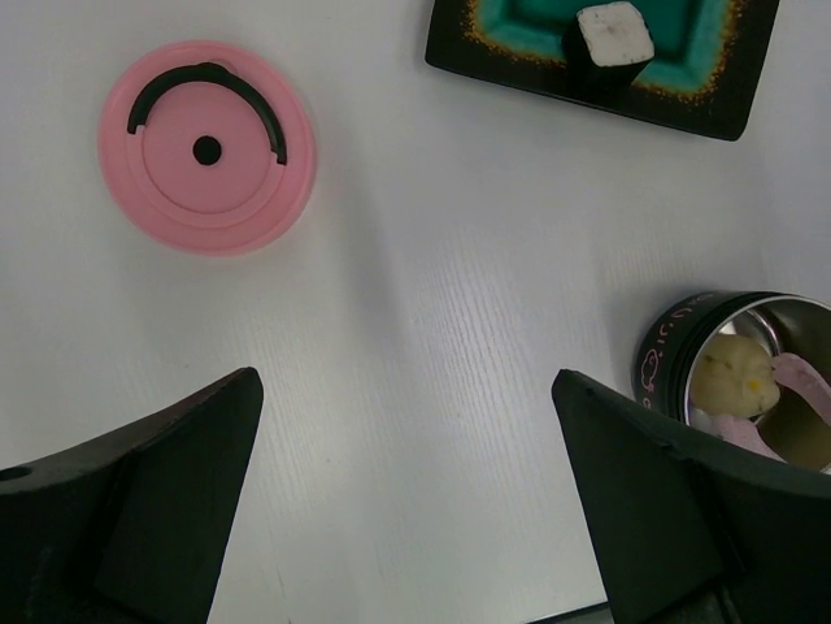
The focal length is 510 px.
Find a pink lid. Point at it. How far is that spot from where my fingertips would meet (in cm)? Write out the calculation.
Where the fingertips would meet: at (411, 382), depth ≈ 14.9 cm
Pink lid: at (205, 142), depth ≈ 29.3 cm
Ahead = object depth - fingertip depth = 29.3 - 14.9 = 14.4 cm
Right of the fingertips ≈ -12.1 cm
Down from the fingertips ≈ -12.1 cm
Distance = √(ahead² + right² + down²) = √(14.4² + (-12.1)² + (-12.1)²) = 22.4 cm
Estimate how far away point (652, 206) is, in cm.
33.8
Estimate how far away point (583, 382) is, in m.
0.13
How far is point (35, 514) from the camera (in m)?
0.06
